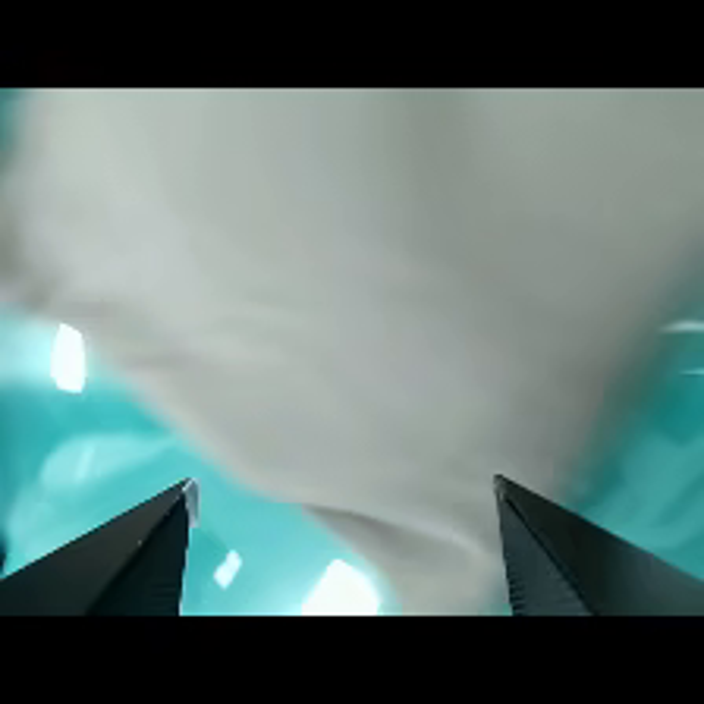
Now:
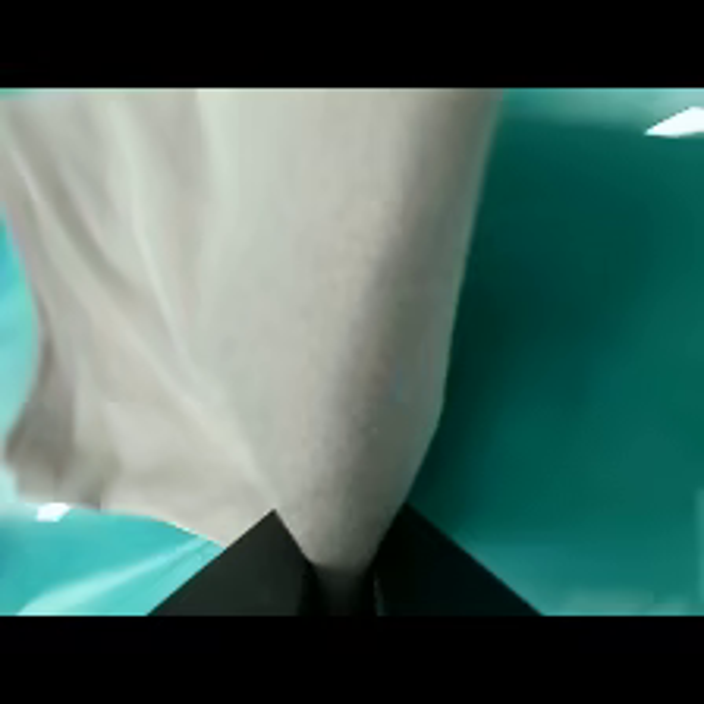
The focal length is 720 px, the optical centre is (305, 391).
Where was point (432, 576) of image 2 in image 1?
on the gripper
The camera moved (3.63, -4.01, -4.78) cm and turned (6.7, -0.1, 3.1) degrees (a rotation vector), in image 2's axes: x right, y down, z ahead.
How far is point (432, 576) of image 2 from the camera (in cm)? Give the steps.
Same point in image 1: it moves with the camera, so can't triangulate
Depth by eye ≈ 11.4 cm
